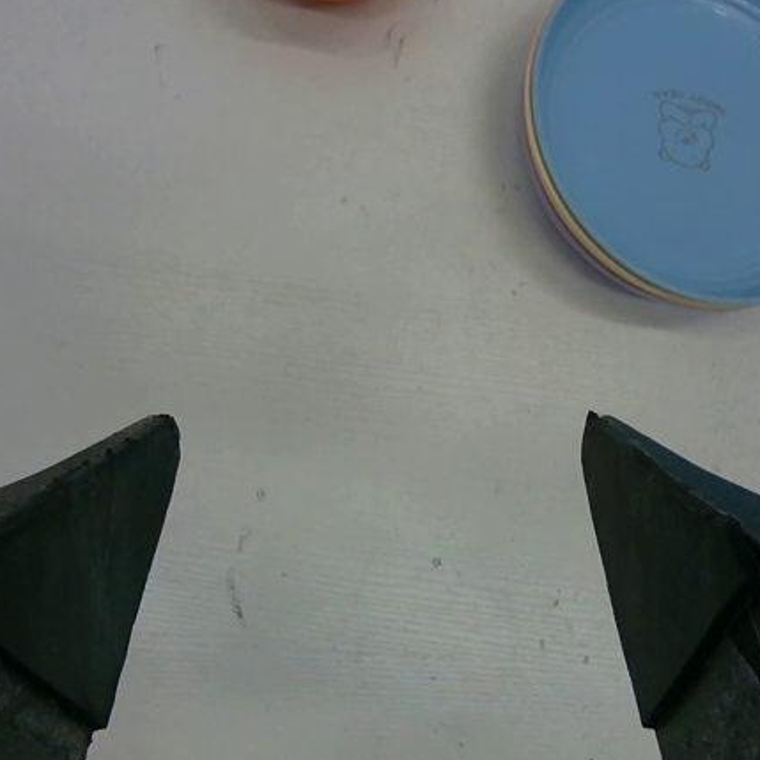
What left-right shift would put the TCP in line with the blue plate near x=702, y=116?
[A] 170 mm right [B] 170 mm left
A

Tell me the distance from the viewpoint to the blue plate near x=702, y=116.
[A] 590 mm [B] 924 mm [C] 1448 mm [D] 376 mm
D

